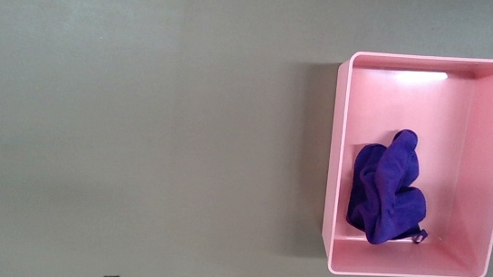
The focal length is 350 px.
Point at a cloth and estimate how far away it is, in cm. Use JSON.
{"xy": [387, 209], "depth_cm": 52.3}
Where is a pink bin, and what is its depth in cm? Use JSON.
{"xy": [461, 103], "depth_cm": 56.6}
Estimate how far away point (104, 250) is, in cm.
62.5
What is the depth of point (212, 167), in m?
0.59
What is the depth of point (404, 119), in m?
0.57
